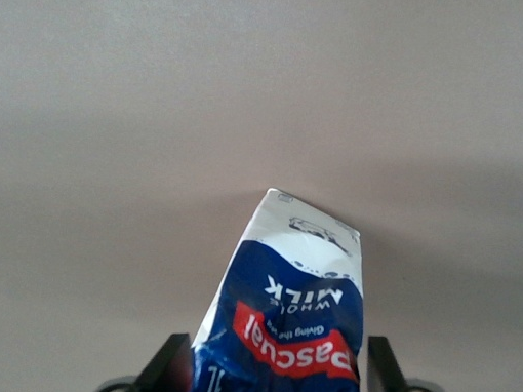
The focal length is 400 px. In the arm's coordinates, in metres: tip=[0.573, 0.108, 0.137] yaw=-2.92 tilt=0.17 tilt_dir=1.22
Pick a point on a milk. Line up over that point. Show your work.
Milk: at (290, 305)
Going straight down, the gripper lands at: (308, 241)
Gap right in the picture ≈ 0.004 m
Gap up in the picture ≈ 0.022 m (measured in the arm's xy plane; from this camera angle, the point appears below the landing spot)
Picture right, in the arm's axes = (cos(yaw), sin(yaw)) = (cos(-2.92), sin(-2.92)) = (-0.976, -0.220)
Picture up, in the arm's axes = (-sin(yaw), cos(yaw)) = (0.220, -0.976)
Move = gap right * picture right + gap up * picture up = 0.004 * (-0.976, -0.220) + 0.022 * (0.220, -0.976) = (0.001, -0.022) m
New position = tip + move = (0.573, 0.108) + (0.001, -0.022) = (0.574, 0.086) m
Length of the move = sqrt(0.001^2 + (-0.022)^2) = 0.022 m
Lined up before moving (within 0.02 m)? 0.022 >= 0.02, so no
